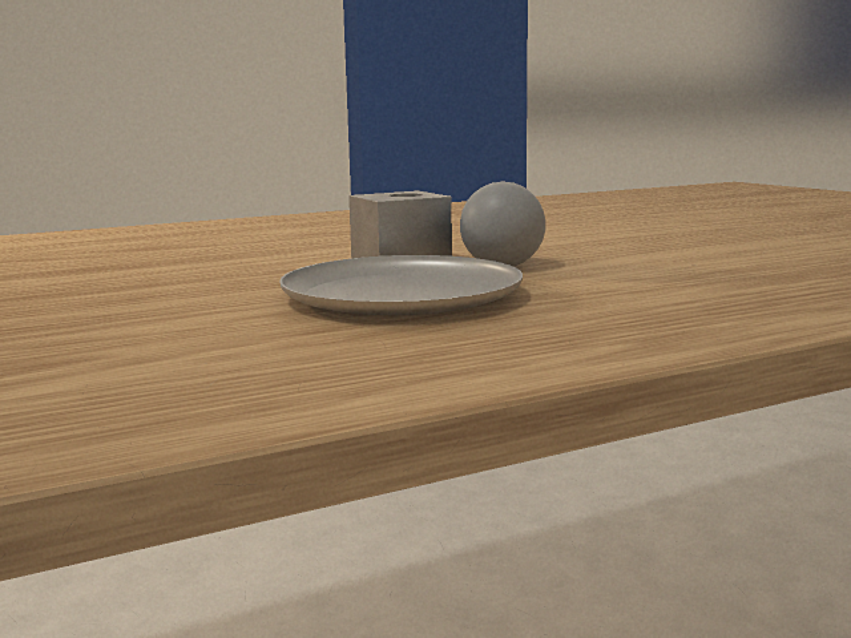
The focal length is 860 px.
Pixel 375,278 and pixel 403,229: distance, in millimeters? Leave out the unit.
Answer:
65
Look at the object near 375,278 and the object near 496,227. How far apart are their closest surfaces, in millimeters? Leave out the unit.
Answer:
18
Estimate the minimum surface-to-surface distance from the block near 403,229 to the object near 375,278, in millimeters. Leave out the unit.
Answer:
16
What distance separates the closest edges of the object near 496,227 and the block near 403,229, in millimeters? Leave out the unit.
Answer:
11
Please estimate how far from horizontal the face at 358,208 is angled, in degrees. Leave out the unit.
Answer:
90
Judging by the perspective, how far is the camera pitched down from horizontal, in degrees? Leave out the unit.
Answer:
14
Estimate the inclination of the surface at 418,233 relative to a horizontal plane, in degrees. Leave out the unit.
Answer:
90
